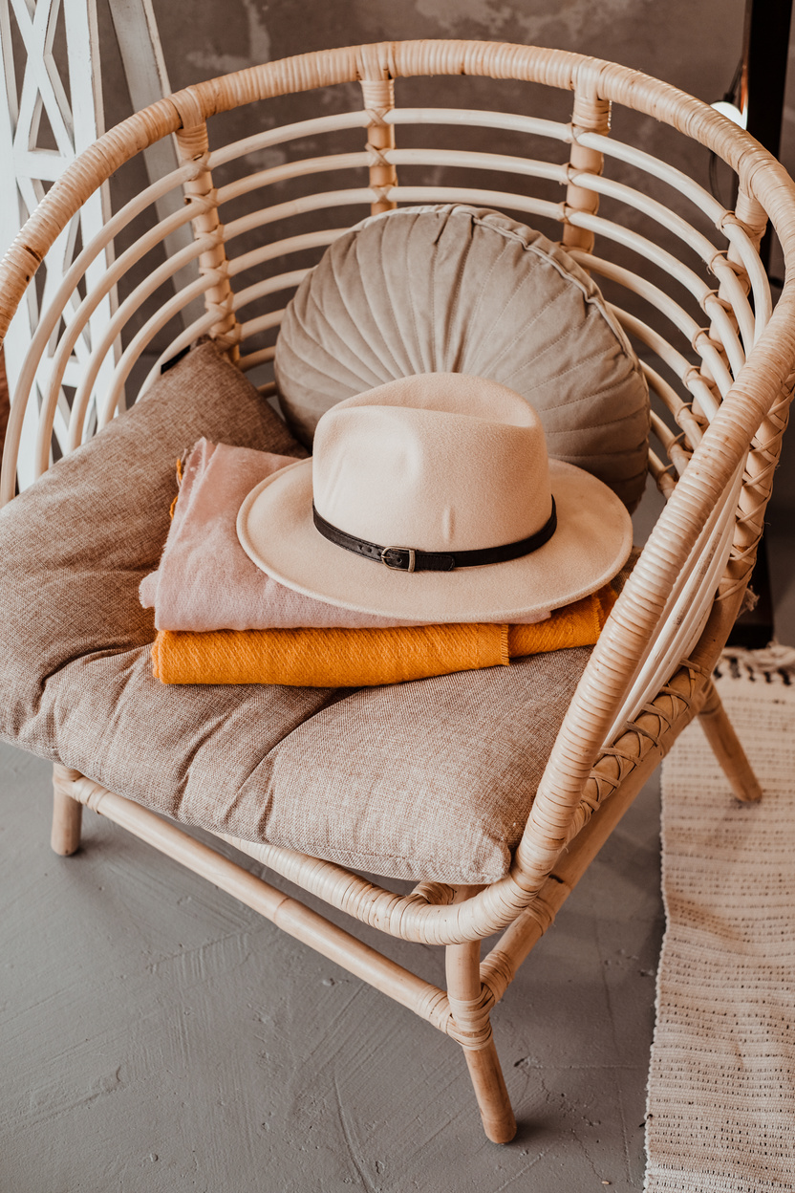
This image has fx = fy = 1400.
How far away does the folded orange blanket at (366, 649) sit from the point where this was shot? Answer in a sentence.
The photo places the folded orange blanket at (366, 649) at a depth of 4.2 feet.
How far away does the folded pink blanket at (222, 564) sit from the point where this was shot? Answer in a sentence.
The photo places the folded pink blanket at (222, 564) at a depth of 4.3 feet.
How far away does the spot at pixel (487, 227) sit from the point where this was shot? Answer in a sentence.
The photo places the spot at pixel (487, 227) at a depth of 4.8 feet.
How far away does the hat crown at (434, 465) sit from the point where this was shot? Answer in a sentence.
The photo places the hat crown at (434, 465) at a depth of 4.1 feet.
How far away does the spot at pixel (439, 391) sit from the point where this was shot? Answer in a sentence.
The photo places the spot at pixel (439, 391) at a depth of 4.4 feet.
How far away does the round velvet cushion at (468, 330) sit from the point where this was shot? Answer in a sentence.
The photo places the round velvet cushion at (468, 330) at a depth of 4.8 feet.
